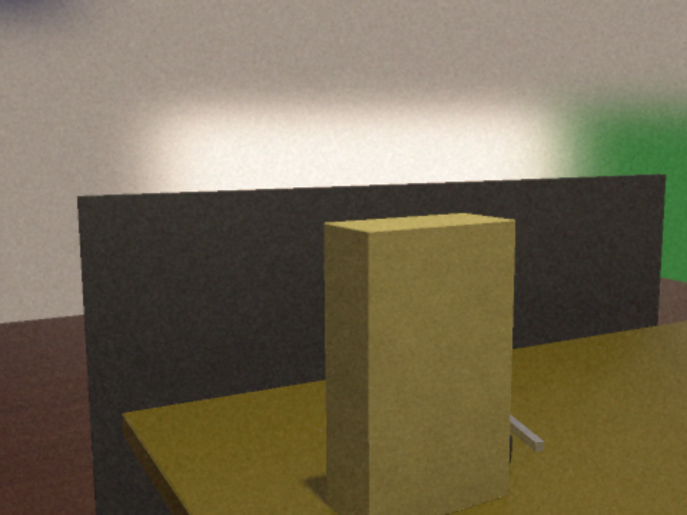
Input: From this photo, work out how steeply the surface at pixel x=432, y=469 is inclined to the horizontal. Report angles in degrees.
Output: Roughly 90°
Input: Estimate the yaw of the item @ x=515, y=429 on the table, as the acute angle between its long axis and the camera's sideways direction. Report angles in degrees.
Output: Roughly 77°
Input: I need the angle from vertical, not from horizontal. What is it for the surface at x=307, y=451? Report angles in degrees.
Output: Roughly 90°
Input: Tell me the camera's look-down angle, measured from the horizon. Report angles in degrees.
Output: Roughly 9°
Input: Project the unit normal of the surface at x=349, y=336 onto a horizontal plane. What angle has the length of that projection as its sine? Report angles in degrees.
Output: Roughly 90°
